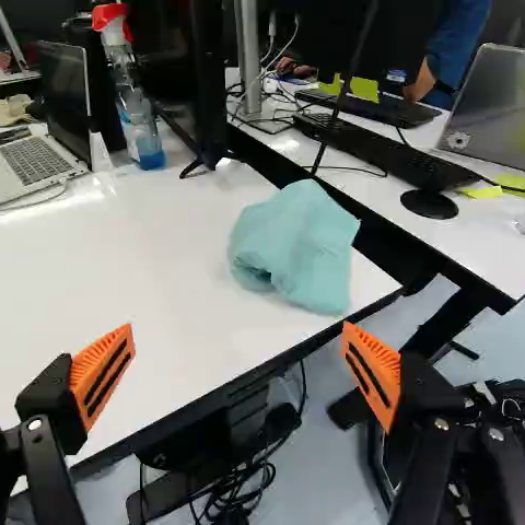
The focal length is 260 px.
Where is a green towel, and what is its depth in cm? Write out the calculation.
Location: (290, 246)
Edges: (238, 220), (349, 257)
Size in pixels = √((349 − 238)² + (257 − 220)²) = 117 px
Physical size ≈ 17.4 cm
Depth = focal length × physical size / size in pixels = 260 × 17.4 / 117 = 38.7 cm
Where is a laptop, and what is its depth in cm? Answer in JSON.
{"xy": [12, 170], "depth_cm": 57.5}
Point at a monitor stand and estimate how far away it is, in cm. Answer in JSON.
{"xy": [431, 205], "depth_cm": 45.1}
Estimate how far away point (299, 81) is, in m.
1.029
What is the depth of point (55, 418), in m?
0.109
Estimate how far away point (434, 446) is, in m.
0.094
